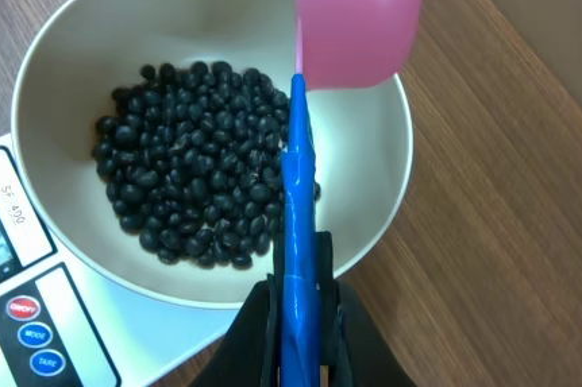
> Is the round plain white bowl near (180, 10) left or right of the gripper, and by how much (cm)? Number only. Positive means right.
-6.8
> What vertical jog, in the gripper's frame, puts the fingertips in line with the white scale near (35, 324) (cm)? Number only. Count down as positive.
9.3
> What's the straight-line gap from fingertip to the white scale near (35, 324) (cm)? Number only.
17.8
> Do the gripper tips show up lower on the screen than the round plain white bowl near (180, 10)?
yes
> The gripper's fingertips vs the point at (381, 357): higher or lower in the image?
higher
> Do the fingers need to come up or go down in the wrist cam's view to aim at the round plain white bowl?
up
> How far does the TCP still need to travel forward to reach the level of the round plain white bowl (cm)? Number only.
16.7
